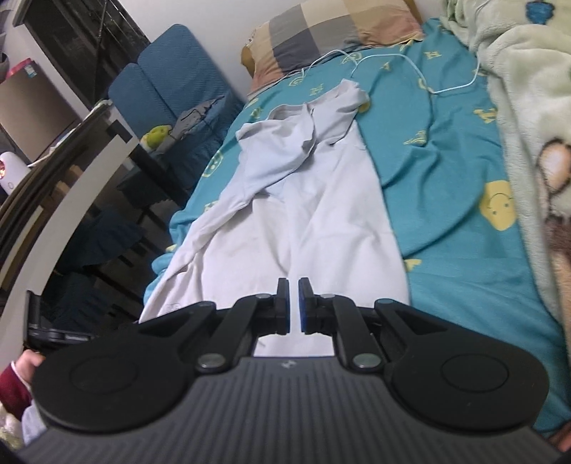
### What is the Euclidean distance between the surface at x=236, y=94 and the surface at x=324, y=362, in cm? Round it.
Roughly 156 centimeters

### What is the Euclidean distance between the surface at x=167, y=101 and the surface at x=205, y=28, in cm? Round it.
Roughly 49 centimeters

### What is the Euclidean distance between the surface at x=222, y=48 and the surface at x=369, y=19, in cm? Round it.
Roughly 79 centimeters

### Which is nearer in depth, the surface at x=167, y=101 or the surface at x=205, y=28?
The surface at x=205, y=28

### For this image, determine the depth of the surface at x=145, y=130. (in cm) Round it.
Roughly 142 centimeters

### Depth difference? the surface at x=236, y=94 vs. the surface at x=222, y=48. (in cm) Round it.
Roughly 21 centimeters

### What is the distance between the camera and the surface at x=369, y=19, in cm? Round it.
Roughly 74 centimeters

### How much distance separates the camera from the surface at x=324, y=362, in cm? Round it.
Roughly 6 centimeters

